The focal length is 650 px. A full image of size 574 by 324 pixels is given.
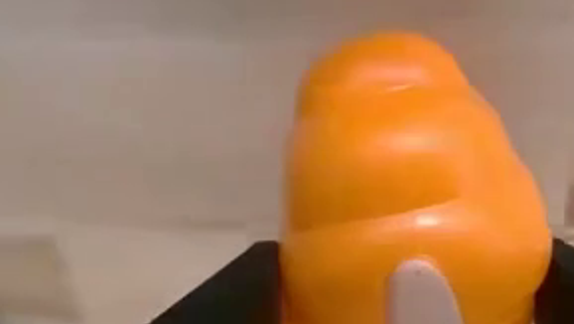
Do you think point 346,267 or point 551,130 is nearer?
point 346,267

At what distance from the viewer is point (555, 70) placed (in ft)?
0.414

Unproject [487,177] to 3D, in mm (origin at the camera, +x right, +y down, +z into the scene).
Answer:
(28, 2, 88)

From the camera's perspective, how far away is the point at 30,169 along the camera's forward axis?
160 mm

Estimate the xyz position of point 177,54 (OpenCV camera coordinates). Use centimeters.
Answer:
(-2.2, -2.2, 13.8)

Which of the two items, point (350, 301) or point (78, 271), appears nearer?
point (350, 301)

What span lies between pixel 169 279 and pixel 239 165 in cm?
4.1

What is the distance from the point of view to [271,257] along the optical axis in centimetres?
10.0

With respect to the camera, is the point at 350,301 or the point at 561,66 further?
the point at 561,66

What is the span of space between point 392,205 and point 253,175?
68 millimetres

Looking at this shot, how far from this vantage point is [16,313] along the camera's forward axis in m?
0.188

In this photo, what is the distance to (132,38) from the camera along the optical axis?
0.453 feet

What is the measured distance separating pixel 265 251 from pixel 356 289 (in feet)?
0.067

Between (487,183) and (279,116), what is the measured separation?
0.207 feet

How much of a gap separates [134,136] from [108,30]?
25 mm

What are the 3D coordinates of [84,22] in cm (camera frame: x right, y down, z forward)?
(-4.1, -2.9, 13.8)

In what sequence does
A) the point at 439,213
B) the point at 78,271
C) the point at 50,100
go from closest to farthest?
the point at 439,213 < the point at 50,100 < the point at 78,271

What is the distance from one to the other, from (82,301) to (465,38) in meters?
0.123

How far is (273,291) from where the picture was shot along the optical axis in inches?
3.64

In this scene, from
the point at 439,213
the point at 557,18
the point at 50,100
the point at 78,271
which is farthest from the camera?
the point at 78,271

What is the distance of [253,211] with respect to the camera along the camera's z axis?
0.156m

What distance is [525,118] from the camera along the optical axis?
13.3 centimetres

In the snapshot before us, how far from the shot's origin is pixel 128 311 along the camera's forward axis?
18.0 cm
